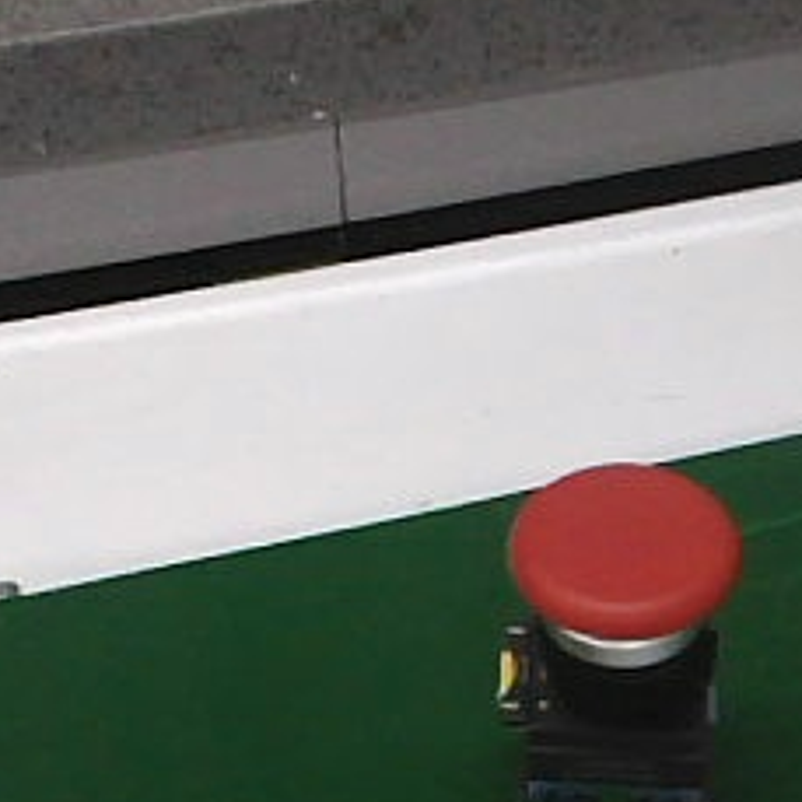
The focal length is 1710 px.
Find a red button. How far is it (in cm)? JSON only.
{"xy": [625, 548], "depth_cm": 27.8}
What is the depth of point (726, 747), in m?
0.35
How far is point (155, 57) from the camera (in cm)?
49.5
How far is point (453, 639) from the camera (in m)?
0.37
